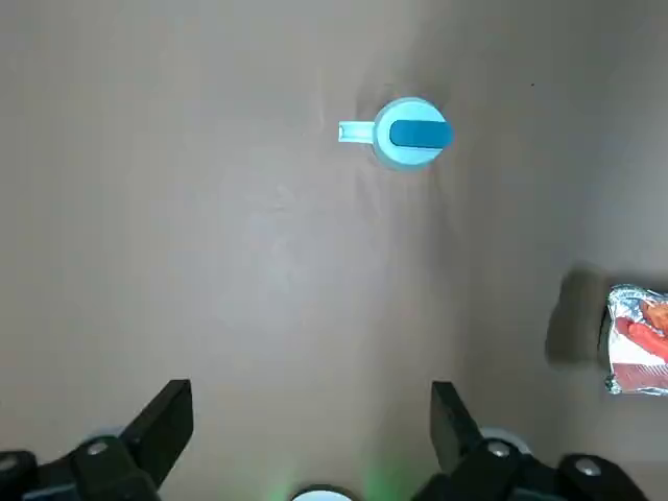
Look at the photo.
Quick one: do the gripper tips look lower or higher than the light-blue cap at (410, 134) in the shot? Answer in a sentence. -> In the shot, the gripper tips appear lower than the light-blue cap at (410, 134).
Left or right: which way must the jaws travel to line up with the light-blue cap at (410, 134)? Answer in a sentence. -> To line up with the light-blue cap at (410, 134), the gripper must shift right.
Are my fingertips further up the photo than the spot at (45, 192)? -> No.
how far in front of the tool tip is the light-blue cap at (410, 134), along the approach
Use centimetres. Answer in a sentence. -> The along-axis distance from the fingertips to the light-blue cap at (410, 134) works out to 20.4 cm.
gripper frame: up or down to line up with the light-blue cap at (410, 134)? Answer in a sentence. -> For pointing at the light-blue cap at (410, 134), the required vertical shift in the gripper frame is up.
